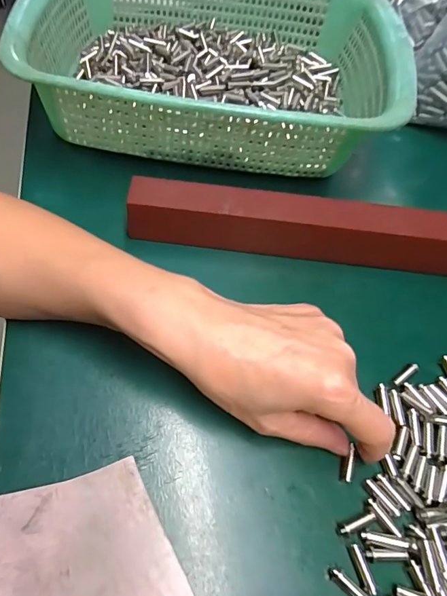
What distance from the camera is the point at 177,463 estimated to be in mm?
220

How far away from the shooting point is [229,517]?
21.1cm

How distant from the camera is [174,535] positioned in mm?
203

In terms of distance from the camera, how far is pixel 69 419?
0.221 m

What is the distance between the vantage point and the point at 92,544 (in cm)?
19.1

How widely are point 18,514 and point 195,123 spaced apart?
0.265m

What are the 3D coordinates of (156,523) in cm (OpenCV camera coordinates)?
(-3.6, 11.3, 20.0)

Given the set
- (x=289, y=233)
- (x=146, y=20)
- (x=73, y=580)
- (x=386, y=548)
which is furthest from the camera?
(x=146, y=20)

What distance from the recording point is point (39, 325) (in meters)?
0.244

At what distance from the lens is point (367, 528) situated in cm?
21.7

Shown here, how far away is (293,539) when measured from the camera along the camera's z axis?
0.694 ft

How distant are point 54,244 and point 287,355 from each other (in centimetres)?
14.0

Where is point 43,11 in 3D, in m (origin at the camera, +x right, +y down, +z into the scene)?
(-0.145, -0.226, 0.305)

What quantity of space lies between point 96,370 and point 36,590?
109 mm

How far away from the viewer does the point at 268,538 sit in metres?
0.209

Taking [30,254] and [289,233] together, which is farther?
[289,233]

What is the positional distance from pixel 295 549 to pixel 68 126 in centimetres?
31.4

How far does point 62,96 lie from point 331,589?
1.098 feet

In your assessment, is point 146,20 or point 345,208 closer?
point 345,208

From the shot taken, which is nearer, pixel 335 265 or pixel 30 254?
pixel 30 254

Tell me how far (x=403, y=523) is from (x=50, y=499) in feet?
0.595

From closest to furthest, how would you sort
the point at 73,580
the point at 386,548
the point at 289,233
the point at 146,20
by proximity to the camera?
the point at 73,580
the point at 386,548
the point at 289,233
the point at 146,20

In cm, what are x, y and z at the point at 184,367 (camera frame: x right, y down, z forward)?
(-2.2, 3.5, 20.5)
